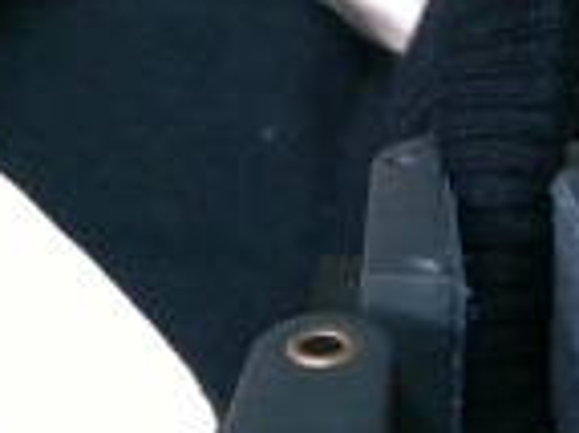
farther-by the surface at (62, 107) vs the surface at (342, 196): 1.3 inches
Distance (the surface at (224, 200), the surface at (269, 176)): 0.5 inches
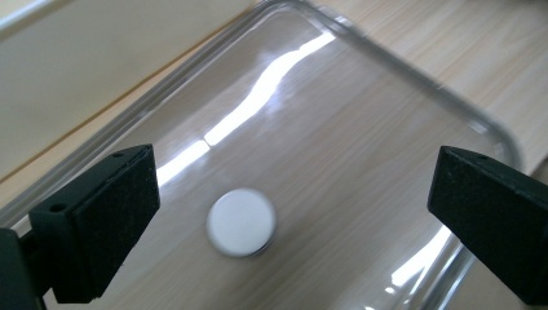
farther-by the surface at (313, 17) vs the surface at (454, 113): 1.2 inches
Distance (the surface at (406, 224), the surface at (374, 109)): 2.9 inches
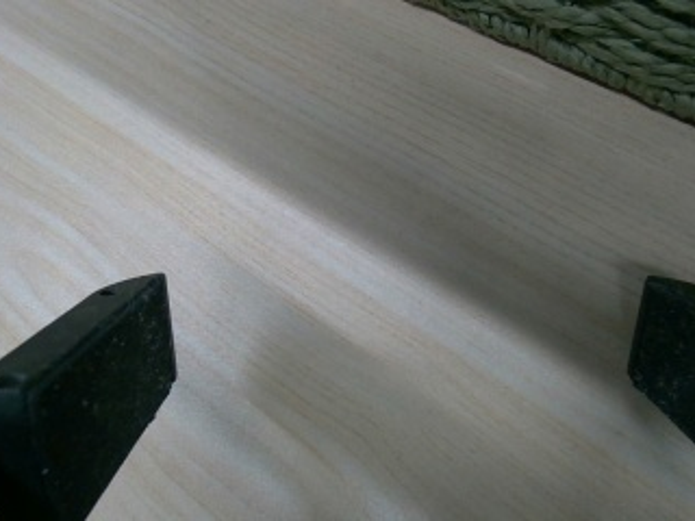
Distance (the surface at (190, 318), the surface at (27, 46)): 4.1 inches
